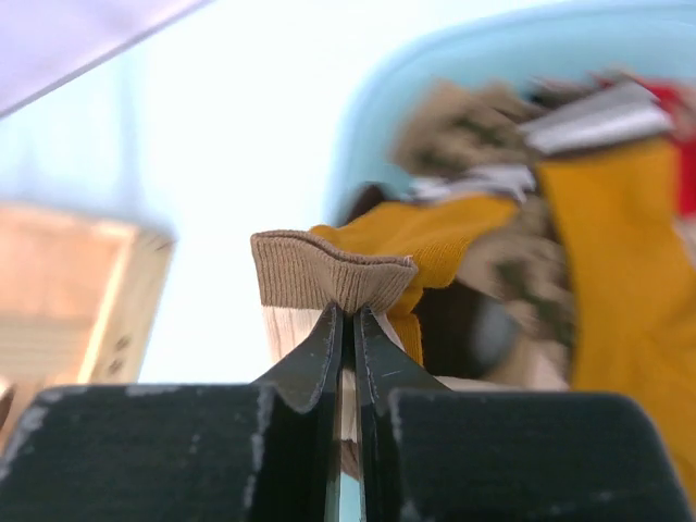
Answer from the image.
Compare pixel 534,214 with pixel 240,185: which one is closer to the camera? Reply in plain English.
Between pixel 240,185 and pixel 534,214, the nearer to the camera turns out to be pixel 534,214.
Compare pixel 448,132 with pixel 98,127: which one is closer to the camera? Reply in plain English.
Between pixel 98,127 and pixel 448,132, the nearer to the camera turns out to be pixel 448,132.
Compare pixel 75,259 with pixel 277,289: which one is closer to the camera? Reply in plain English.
Between pixel 277,289 and pixel 75,259, the nearer to the camera turns out to be pixel 277,289.
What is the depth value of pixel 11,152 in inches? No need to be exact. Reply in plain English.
The distance between the lens and pixel 11,152 is 23 inches.
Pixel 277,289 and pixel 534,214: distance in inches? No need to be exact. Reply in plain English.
Pixel 534,214 lies at a distance from pixel 277,289 of about 6 inches.
